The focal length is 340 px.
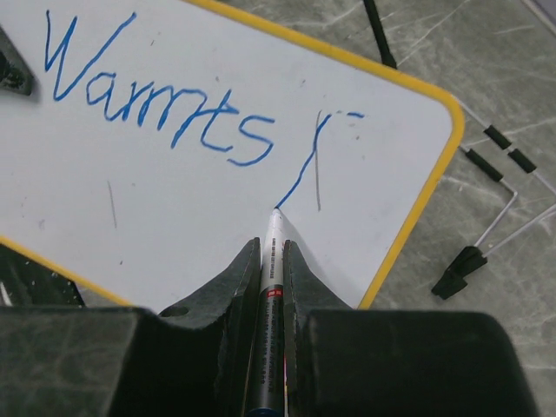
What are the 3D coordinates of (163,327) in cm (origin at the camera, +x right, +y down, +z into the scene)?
(-1.5, 1.5, 4.1)

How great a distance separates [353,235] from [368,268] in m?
0.02

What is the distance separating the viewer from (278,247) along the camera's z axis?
0.15 m

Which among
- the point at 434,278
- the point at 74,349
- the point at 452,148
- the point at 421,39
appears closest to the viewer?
the point at 74,349

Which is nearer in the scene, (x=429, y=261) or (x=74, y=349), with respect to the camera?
(x=74, y=349)

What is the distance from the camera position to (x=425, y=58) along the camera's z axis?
471 mm

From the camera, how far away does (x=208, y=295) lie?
0.09m

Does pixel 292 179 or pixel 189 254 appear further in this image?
pixel 189 254

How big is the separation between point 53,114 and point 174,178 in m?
0.09

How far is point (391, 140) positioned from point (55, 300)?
39.0 cm

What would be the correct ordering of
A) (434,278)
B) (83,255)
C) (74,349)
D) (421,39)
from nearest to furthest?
1. (74,349)
2. (83,255)
3. (434,278)
4. (421,39)

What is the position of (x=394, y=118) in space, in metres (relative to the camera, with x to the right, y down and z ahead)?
(0.059, -0.047, 0.182)

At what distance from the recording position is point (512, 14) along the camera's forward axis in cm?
49.6

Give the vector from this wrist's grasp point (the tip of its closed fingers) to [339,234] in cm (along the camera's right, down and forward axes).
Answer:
(3.7, -0.2, 4.8)

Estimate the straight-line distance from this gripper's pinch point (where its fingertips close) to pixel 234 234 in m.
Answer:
0.07

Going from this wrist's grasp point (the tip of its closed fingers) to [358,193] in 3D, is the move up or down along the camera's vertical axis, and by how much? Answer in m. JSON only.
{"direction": "up", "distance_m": 0.026}

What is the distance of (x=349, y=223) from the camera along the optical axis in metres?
0.20

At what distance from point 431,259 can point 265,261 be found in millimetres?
319

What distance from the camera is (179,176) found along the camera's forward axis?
215mm

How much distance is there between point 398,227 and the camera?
0.625ft

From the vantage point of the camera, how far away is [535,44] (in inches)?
19.03

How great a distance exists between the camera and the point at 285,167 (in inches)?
7.85

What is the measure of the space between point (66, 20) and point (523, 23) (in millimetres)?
579

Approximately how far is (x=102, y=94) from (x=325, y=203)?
0.512 ft

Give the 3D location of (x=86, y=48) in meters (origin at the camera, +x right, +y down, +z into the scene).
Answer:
(-0.124, -0.099, 0.211)

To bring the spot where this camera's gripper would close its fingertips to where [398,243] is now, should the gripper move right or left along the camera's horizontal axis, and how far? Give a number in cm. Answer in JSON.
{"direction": "right", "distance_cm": 7.0}

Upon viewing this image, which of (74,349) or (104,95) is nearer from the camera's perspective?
(74,349)
